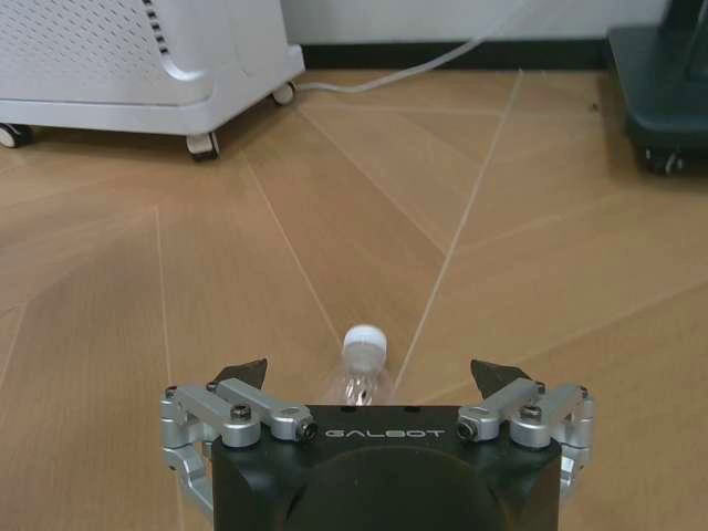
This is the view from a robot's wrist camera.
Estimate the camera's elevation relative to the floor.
28.1 centimeters

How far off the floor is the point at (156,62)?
15.9 centimeters

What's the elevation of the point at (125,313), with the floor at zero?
0.0 centimeters

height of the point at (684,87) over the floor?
8.9 centimeters

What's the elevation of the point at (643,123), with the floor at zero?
8.2 centimeters

